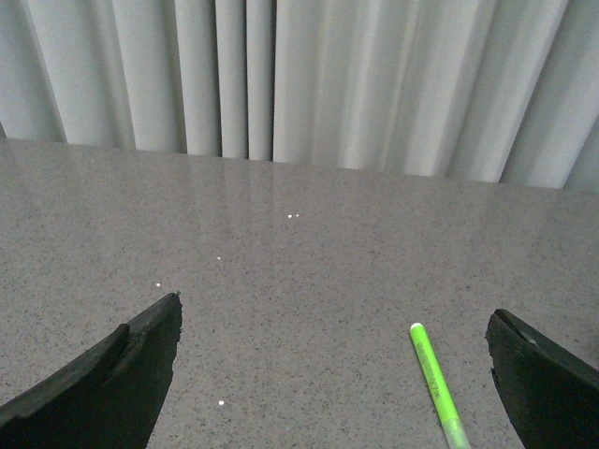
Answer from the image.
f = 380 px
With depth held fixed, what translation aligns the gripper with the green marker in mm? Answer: 113 millimeters right, 212 millimeters down
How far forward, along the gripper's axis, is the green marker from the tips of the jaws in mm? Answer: 92 millimeters
